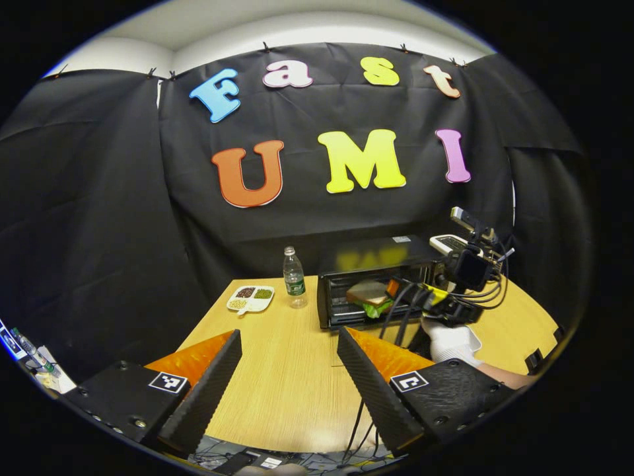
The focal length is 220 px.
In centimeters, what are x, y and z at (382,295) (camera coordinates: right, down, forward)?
(17.0, 16.6, 50.6)

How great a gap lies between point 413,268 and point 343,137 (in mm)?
652

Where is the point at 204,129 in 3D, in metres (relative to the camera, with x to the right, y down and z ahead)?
(-0.476, -0.548, 0.715)

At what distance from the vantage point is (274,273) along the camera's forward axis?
0.896 metres

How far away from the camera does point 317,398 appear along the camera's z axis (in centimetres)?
30.0

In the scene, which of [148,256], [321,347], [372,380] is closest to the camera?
[372,380]

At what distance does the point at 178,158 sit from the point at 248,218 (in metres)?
0.445

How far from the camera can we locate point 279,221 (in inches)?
33.00

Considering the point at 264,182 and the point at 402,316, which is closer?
the point at 402,316

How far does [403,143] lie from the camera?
0.790 meters

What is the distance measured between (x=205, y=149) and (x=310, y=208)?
1.785ft

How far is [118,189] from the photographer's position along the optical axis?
0.491 m

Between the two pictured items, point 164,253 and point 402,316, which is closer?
point 402,316

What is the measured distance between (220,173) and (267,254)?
44.3 centimetres

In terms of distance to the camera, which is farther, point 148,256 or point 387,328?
point 148,256

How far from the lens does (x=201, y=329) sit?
0.511 metres

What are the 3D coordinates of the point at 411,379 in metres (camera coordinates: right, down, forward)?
(0.045, 0.070, 0.067)

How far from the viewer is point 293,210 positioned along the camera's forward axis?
0.836 metres

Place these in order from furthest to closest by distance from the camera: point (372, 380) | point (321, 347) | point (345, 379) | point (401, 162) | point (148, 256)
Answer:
point (401, 162)
point (148, 256)
point (321, 347)
point (345, 379)
point (372, 380)

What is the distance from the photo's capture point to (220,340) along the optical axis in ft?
0.374

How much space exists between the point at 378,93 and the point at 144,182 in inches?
43.25

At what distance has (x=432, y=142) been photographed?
75.8 centimetres

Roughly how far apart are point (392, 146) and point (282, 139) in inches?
18.41
